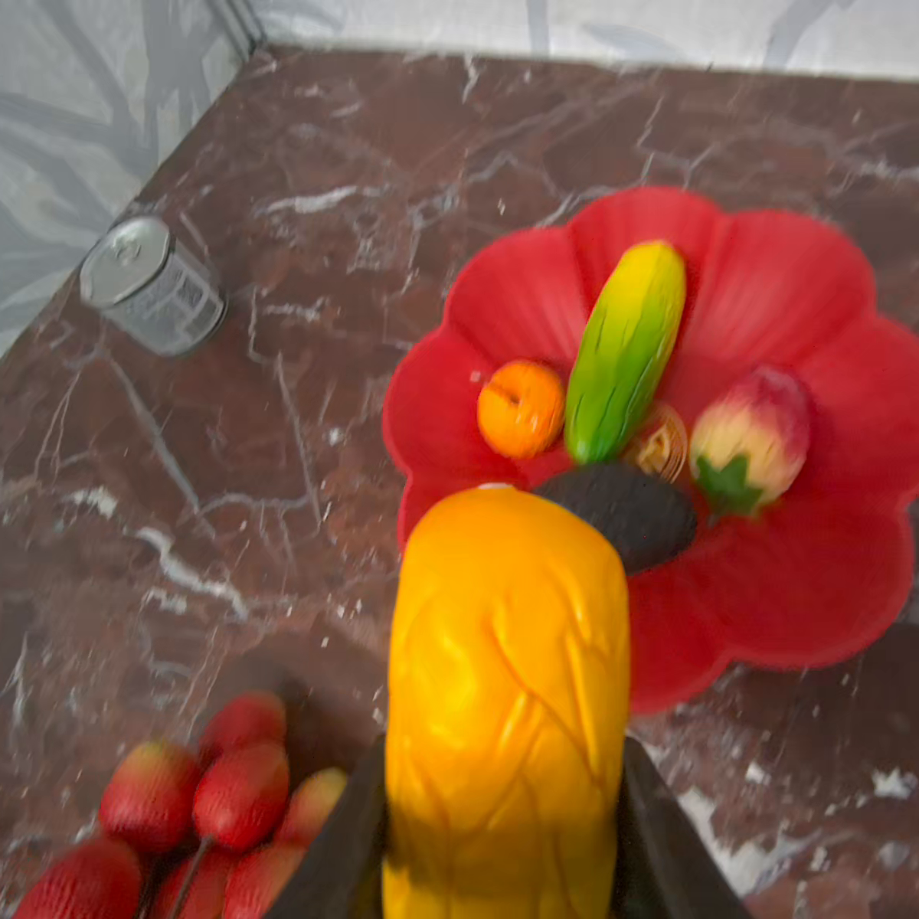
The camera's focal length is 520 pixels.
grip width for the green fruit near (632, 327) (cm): 4.4
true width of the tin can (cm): 7.0
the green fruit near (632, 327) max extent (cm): 11.9
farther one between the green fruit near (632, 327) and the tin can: tin can
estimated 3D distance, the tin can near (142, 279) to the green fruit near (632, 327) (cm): 33.6
